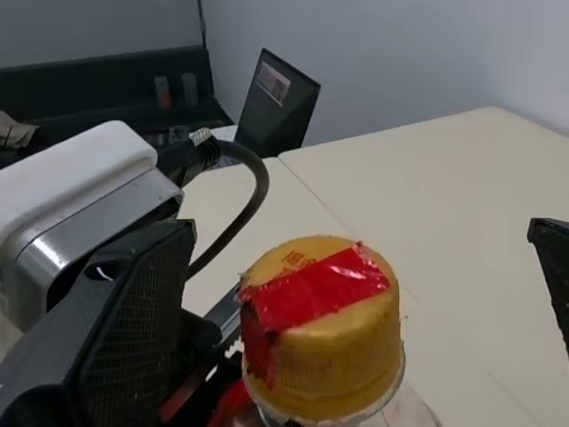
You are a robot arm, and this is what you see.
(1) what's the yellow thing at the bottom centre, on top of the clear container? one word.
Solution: cap
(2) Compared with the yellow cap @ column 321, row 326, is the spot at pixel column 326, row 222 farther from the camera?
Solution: yes
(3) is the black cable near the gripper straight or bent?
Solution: bent in a curve
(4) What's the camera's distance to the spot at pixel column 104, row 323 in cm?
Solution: around 6.7 cm
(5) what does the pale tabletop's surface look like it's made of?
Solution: it looks like a smooth laminate or painted board.
